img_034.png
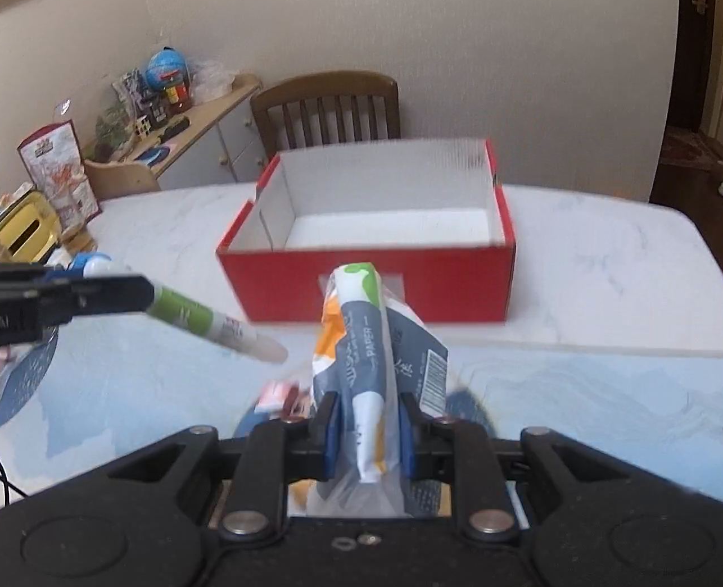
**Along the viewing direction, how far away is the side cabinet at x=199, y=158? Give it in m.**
about 0.962 m

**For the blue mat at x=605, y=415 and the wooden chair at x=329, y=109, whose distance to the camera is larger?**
the wooden chair

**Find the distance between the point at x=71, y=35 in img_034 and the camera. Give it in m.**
about 0.781 m

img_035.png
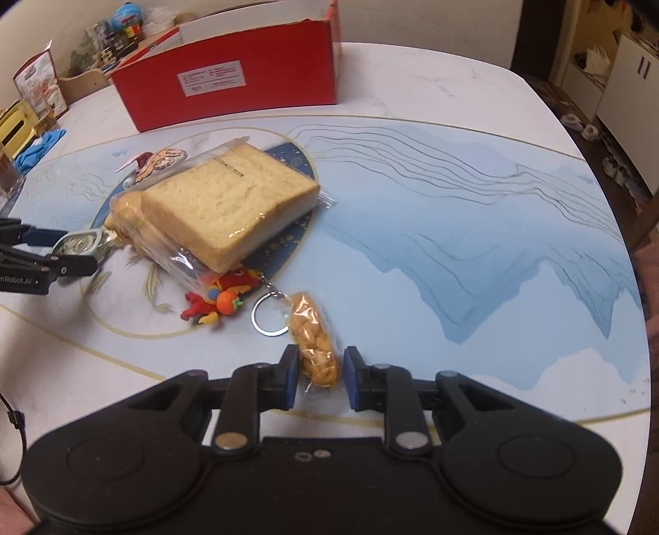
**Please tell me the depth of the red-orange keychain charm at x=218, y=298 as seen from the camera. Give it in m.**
about 0.187 m

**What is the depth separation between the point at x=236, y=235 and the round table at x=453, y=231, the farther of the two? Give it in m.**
about 0.045 m

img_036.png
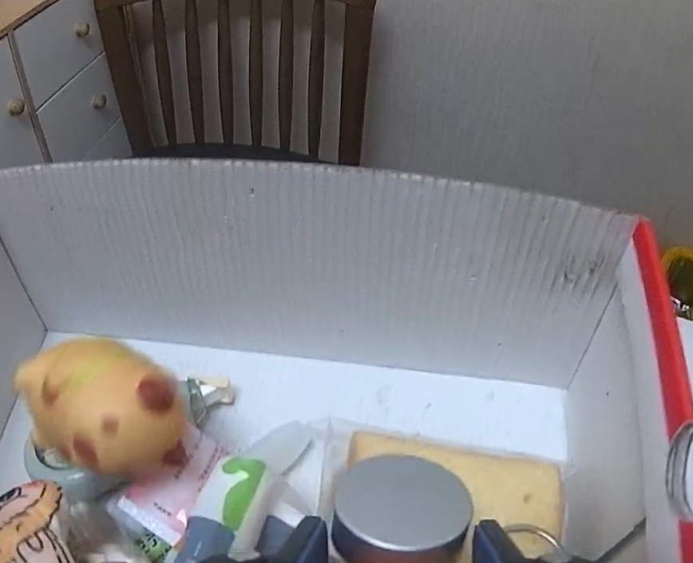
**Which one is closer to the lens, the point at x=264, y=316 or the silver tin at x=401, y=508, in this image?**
the silver tin at x=401, y=508

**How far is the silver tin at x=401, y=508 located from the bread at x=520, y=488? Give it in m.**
about 0.075 m

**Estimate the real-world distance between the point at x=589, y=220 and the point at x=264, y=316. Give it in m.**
about 0.146 m

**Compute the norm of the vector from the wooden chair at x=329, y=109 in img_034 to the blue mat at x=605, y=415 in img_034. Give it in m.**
about 1.176 m

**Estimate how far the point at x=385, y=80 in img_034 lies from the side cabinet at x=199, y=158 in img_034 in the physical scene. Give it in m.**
about 0.541 m

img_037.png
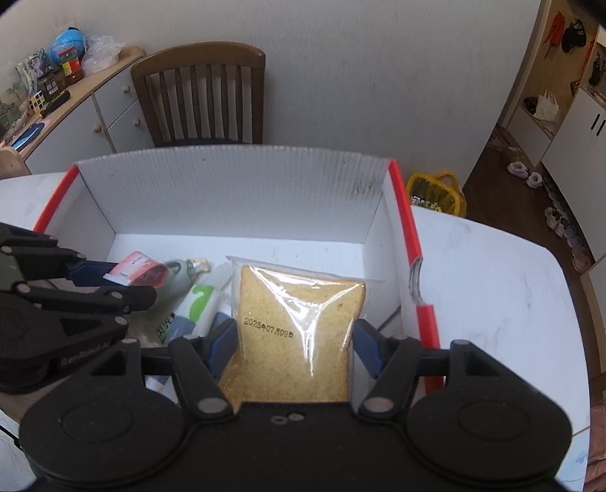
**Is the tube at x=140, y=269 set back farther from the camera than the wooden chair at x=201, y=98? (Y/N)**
N

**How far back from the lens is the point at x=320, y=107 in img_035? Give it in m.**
about 0.318 m

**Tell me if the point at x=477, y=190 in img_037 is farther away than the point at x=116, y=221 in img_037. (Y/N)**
Y

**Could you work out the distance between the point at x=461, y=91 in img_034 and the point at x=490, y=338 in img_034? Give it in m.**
about 0.982 m

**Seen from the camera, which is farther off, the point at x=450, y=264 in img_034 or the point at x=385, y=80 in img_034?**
the point at x=385, y=80 in img_034

